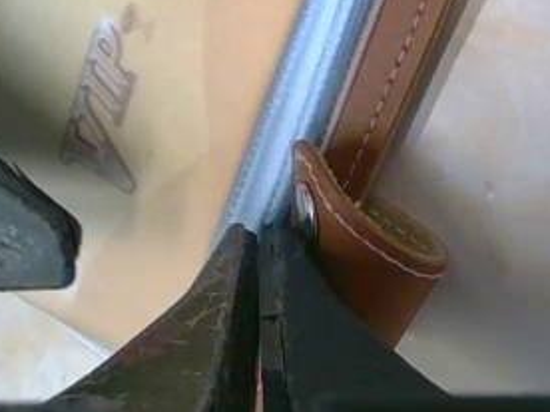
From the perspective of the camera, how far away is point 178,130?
14.9 cm

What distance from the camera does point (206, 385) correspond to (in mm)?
84

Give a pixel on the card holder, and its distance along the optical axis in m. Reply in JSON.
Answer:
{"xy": [411, 28], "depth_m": 0.131}

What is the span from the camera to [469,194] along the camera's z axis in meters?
0.14

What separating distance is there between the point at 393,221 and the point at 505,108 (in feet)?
0.08

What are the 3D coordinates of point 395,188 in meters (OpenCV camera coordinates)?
(0.020, -0.003, 0.143)

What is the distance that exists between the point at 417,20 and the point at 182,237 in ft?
0.19

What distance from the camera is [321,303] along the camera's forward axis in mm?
107

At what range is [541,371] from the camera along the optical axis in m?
0.13

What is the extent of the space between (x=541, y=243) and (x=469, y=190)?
0.045 ft

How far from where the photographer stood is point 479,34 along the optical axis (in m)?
0.13

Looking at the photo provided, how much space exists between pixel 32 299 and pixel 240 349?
9.8 cm

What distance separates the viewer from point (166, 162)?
152 mm

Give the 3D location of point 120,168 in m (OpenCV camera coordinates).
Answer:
(-0.028, -0.007, 0.157)

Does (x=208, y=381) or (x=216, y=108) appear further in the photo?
(x=216, y=108)

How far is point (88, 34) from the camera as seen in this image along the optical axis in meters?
0.15

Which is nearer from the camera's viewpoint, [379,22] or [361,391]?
[361,391]

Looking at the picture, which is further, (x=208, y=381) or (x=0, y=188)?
(x=0, y=188)
